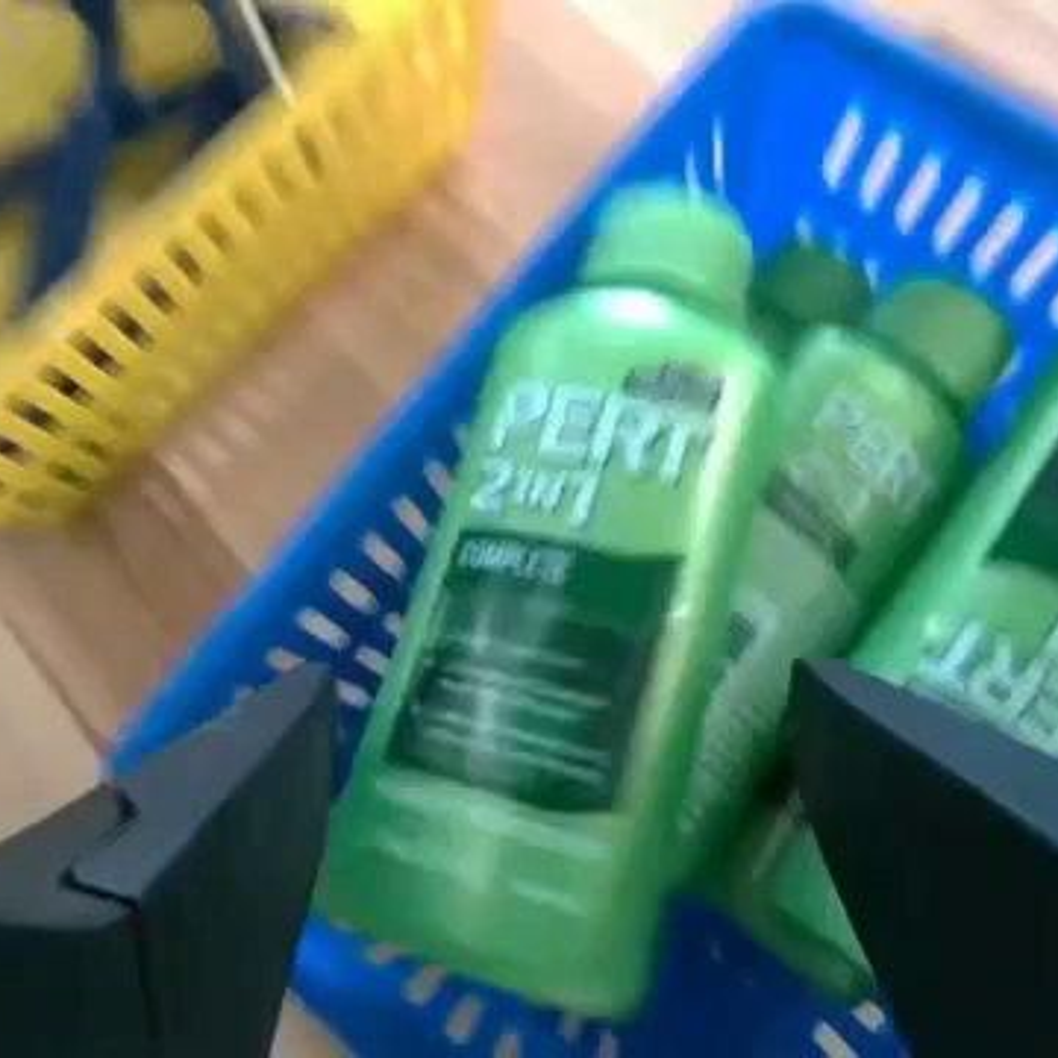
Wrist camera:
Question: How long is the green bottle near 501,850 in actual size? Reply in plain English.
Answer: The estimated length of the green bottle near 501,850 is 3.8 inches.

Question: Grasp planning: width of the green bottle near 501,850? Reply in plain English.
Answer: The green bottle near 501,850 is approximately 1.4 inches in width.

